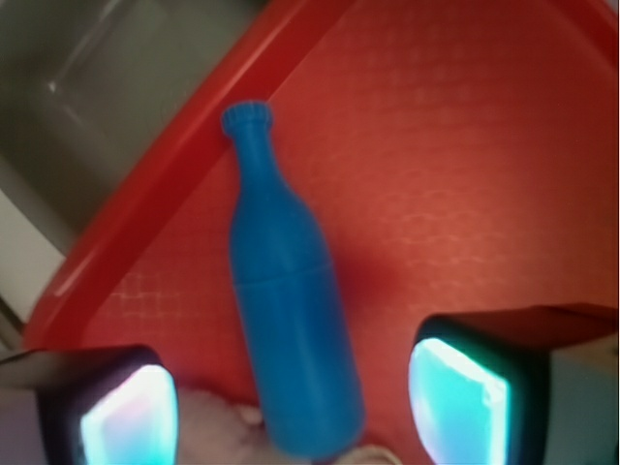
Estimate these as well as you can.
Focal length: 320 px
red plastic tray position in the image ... 466,145
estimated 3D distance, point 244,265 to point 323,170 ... 0.052 m.
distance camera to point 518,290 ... 0.124 m.
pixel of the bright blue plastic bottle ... 286,319
